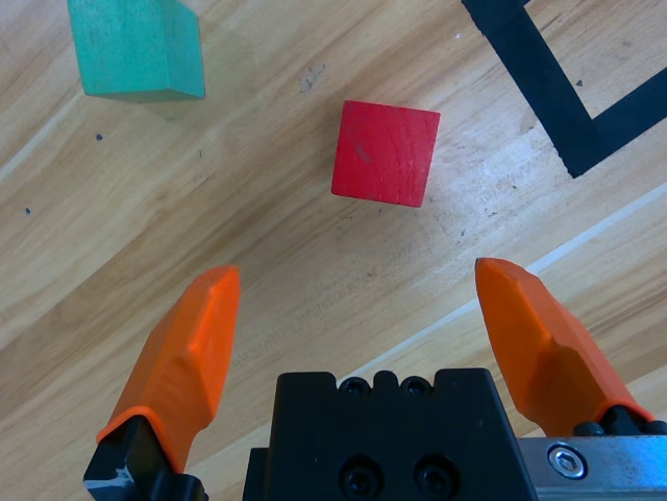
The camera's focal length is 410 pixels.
Checking: how far is the spot at pixel (124,435) from the green cube seen at (137,47)? A rough figure will do.
Answer: approximately 0.16 m
Checking: how far is the red cube seen at (385,153) from the spot at pixel (210,381)? A rough figure will do.
Answer: approximately 0.11 m
Checking: how far is the spot at pixel (635,371) from the spot at pixel (329,144)? A rough figure will do.
Answer: approximately 0.21 m
Checking: how far is the spot at pixel (261,433) from the spot at pixel (356,216)? A rough figure will do.
Answer: approximately 0.16 m
Hey, which is nearer the camera, the spot at pixel (261,433) or the green cube seen at (137,47)?
Answer: the green cube seen at (137,47)
If I'm looking through this camera, how far away is the spot at pixel (329,144)? A rough figure will do.
Answer: approximately 0.21 m
How far into the scene is the spot at pixel (486,434), counting from the camera? A rough figure will do.
Answer: approximately 0.06 m
How far does the camera sit from the spot at pixel (356,216)? A rough figure will do.
Answer: approximately 0.22 m
